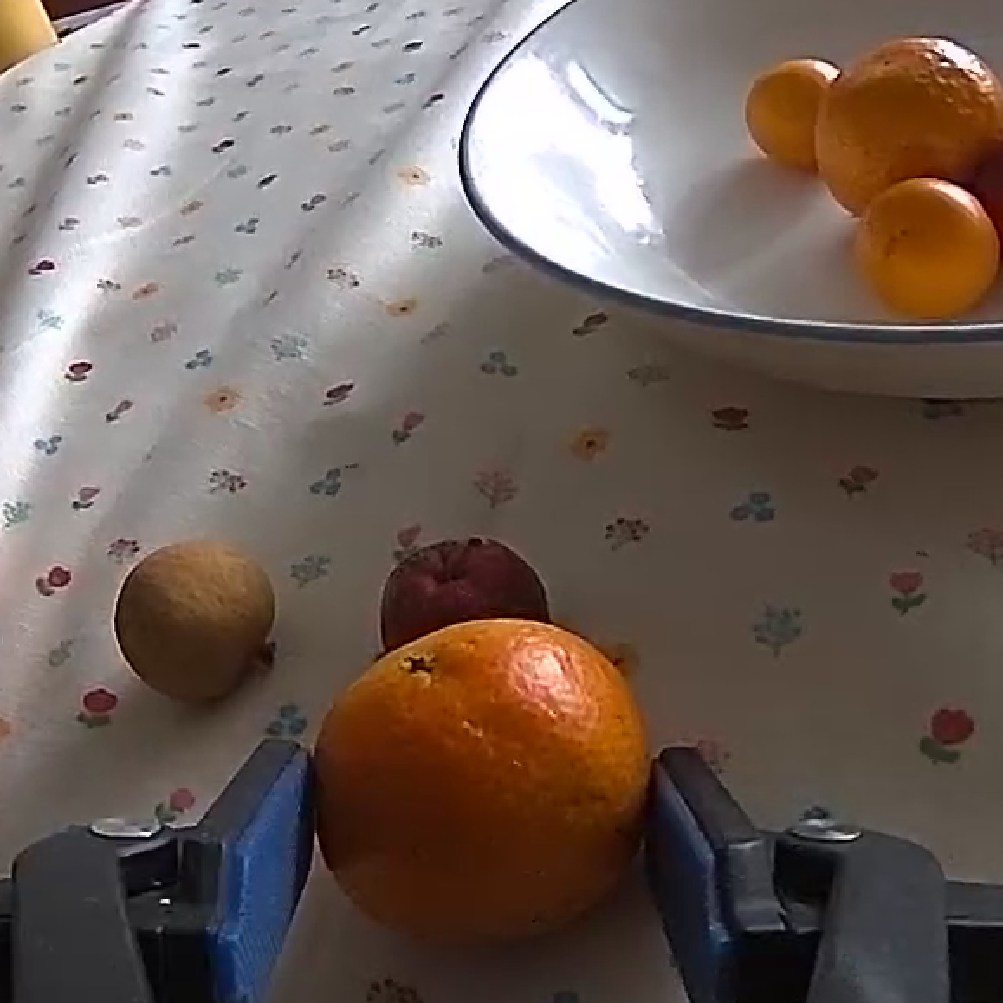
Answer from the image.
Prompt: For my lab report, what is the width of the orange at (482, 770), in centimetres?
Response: 3.4 cm

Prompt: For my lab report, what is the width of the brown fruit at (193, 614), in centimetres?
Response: 2.7 cm

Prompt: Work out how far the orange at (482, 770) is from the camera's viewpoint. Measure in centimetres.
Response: 12.5 cm

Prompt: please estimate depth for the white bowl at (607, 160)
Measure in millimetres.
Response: 274 mm

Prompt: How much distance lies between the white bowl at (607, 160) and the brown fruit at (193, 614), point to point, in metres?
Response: 0.135 m

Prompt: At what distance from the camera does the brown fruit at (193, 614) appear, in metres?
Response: 0.206 m

